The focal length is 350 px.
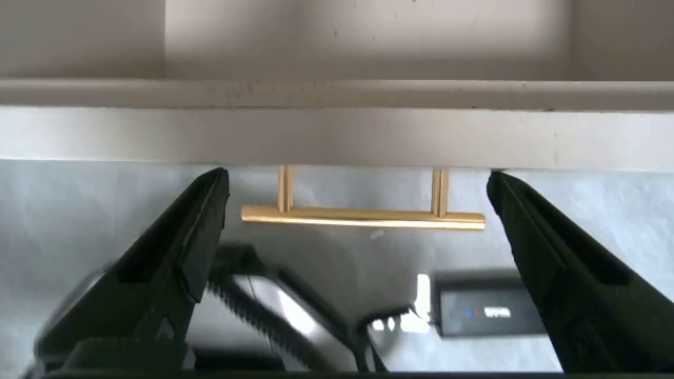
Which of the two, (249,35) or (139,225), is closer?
(249,35)

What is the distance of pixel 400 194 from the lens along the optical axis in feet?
2.182

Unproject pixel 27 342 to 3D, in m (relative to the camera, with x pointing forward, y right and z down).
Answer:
(0.770, -0.693, 0.347)

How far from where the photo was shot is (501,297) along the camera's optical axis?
2.016 feet

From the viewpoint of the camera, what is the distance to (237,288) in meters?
0.418

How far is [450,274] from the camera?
65.4 cm

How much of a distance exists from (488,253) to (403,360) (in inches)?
10.40

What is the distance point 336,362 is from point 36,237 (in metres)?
0.719

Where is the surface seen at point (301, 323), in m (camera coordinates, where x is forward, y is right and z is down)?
(0.426, -0.042, 0.167)

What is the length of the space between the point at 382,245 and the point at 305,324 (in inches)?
10.75

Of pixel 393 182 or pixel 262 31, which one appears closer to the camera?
pixel 262 31

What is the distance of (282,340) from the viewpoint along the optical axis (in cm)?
41.0

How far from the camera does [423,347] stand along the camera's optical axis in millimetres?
663

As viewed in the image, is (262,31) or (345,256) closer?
(262,31)

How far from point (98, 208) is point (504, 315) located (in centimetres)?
83.2

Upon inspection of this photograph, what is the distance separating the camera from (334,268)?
0.674 m

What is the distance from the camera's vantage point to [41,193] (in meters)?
0.730
